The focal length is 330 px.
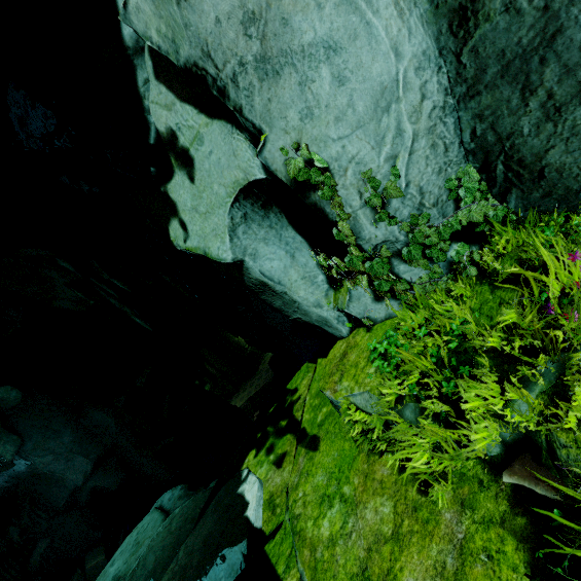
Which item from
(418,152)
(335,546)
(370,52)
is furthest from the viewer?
(335,546)

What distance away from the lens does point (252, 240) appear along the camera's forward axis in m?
4.22

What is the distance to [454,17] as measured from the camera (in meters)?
2.39

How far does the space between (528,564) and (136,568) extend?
9.59 meters

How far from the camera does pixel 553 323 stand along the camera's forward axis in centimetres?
231

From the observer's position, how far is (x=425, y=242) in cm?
320

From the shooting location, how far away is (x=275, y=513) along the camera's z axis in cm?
521

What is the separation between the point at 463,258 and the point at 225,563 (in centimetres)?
561

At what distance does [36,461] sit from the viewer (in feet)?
51.0

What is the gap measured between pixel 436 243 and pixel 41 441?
2016cm

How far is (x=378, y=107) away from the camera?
2.79 metres

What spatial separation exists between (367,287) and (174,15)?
122 inches

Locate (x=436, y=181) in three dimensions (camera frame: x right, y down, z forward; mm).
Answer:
(1361, -1014, 3054)

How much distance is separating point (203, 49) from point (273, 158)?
1.07 metres

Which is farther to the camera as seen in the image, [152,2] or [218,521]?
[218,521]

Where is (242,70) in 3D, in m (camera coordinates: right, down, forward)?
(-0.42, -1.94, 2.92)

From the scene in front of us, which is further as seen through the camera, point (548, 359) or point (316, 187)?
point (316, 187)

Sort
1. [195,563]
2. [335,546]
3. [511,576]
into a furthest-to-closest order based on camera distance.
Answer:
[195,563]
[335,546]
[511,576]

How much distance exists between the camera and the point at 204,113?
3.66 m

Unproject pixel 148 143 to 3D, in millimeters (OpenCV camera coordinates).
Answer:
(-1780, -1851, 4171)

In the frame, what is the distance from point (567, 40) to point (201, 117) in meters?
3.21

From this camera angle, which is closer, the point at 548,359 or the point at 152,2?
the point at 548,359

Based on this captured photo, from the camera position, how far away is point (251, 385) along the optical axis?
32.5m
